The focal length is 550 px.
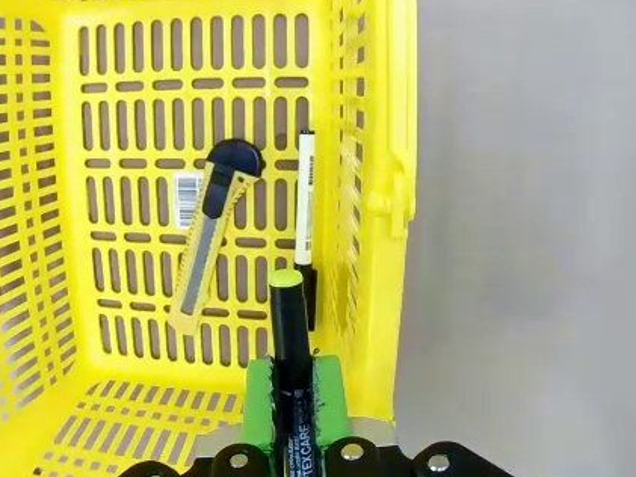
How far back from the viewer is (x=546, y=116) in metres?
0.34

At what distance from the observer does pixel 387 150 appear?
16.2 cm

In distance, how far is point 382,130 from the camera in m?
0.16

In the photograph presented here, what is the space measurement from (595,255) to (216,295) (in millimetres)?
276

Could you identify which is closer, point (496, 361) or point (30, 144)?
point (30, 144)

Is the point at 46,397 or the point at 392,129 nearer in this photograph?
the point at 392,129

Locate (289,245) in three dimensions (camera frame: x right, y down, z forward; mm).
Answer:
(-19, 5, 368)

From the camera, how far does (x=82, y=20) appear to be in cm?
33.1

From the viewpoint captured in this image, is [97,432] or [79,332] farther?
[79,332]

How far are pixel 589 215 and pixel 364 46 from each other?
9.95 inches

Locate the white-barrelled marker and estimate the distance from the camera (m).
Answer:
(307, 201), 0.351 m

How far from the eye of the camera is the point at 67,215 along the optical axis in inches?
14.49

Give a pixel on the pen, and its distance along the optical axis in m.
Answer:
[286, 313], 0.136 m

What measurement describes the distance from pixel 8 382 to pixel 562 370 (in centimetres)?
40.0

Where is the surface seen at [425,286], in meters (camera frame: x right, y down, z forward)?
(0.075, 0.033, 0.377)

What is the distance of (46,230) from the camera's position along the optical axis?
0.35 metres

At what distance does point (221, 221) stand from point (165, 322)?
9.6 cm

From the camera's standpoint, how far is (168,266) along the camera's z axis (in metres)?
0.38

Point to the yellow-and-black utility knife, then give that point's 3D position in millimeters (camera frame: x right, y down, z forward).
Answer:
(206, 236), at (-74, -1, 360)

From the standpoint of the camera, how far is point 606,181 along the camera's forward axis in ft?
1.14
